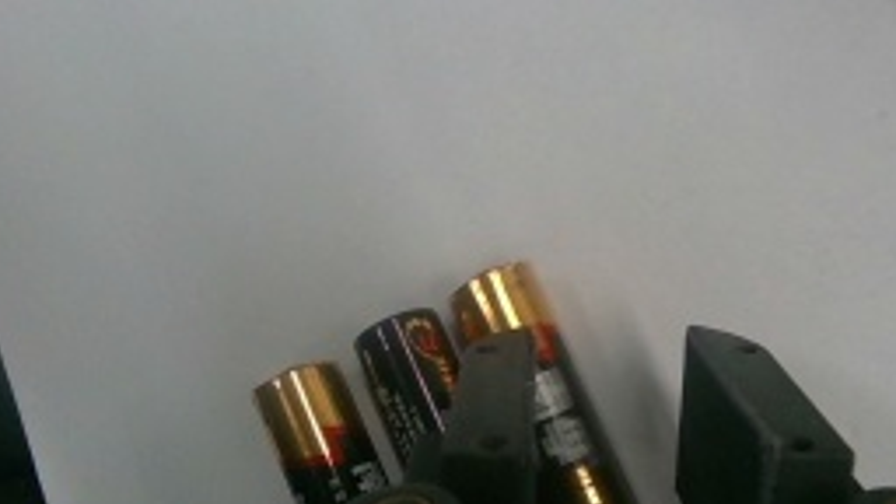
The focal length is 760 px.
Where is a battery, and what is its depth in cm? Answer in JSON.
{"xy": [309, 411], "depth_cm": 11.5}
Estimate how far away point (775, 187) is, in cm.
12.6
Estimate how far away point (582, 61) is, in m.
0.131
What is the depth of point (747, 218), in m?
0.126
